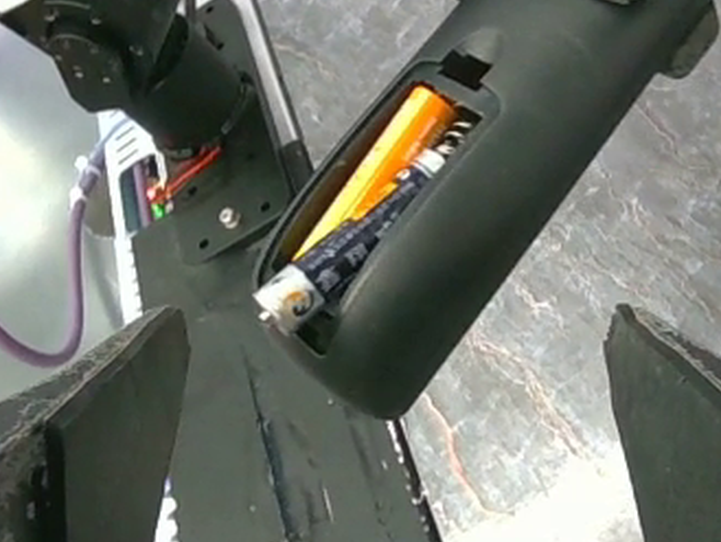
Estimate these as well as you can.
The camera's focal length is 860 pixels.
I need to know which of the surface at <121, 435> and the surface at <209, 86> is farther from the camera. surface at <209, 86>
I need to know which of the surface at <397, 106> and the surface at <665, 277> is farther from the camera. surface at <665, 277>
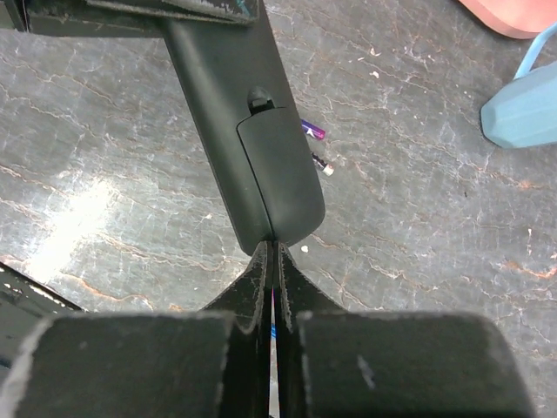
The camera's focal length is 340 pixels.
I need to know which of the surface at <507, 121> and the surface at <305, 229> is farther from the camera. surface at <507, 121>
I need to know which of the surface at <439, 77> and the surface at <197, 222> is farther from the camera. surface at <439, 77>
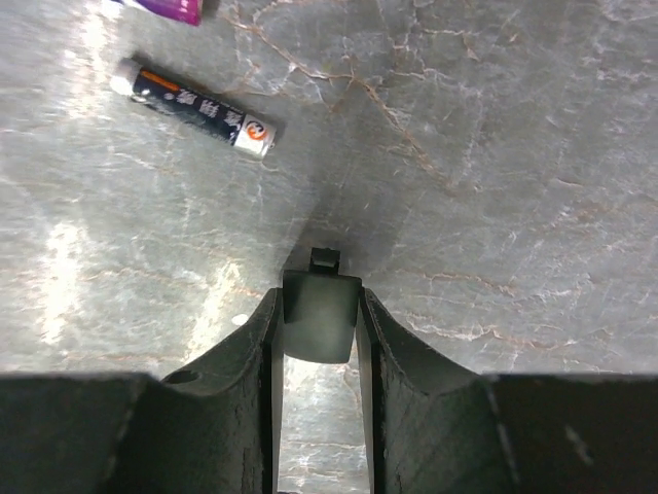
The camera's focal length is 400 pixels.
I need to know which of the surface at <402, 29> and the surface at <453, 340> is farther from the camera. surface at <453, 340>
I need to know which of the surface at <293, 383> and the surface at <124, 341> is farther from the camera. surface at <293, 383>
